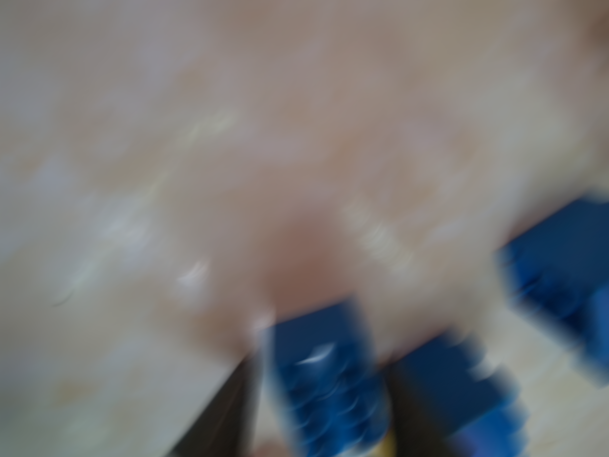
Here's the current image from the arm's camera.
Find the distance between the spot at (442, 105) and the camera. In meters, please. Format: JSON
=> {"result_m": 0.077}
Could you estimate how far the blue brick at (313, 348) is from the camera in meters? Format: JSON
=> {"result_m": 0.080}
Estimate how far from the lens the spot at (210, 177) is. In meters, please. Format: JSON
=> {"result_m": 0.077}
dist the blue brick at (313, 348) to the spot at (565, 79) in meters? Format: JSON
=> {"result_m": 0.115}
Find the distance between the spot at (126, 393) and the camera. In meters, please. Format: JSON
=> {"result_m": 0.099}
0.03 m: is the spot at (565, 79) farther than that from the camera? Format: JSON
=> {"result": true}
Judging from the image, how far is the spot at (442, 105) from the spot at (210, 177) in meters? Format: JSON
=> {"result_m": 0.074}
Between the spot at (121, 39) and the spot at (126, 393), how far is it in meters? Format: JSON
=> {"result_m": 0.109}
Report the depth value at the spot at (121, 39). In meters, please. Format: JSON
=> {"result_m": 0.064}
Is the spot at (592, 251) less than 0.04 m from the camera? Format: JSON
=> {"result": false}
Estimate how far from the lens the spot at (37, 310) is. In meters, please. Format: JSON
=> {"result_m": 0.085}
